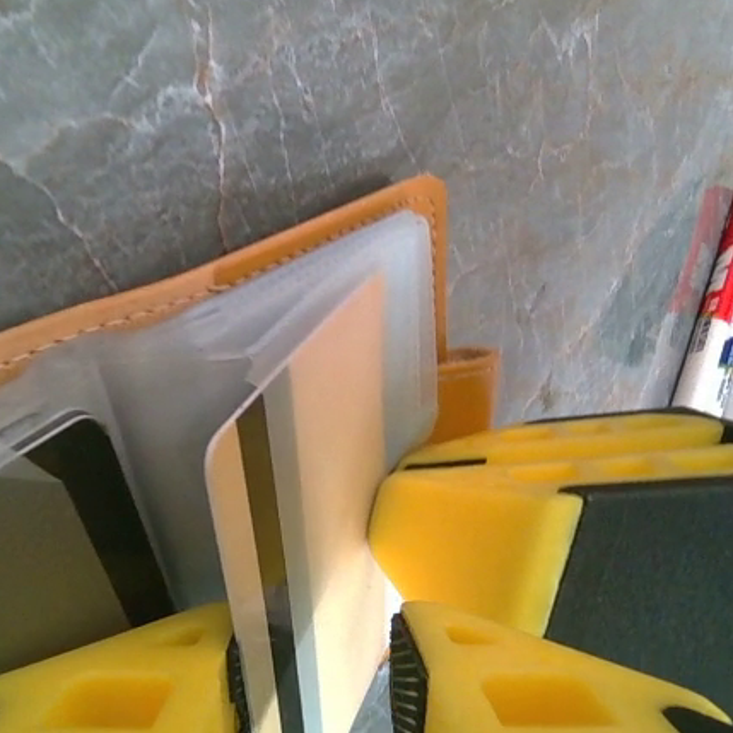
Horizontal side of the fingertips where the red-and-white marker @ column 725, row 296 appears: right
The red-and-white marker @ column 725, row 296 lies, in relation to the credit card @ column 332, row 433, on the right side of it in the image.
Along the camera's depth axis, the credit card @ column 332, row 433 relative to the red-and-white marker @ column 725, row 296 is closer.
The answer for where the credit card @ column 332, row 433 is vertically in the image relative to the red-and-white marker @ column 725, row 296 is down.
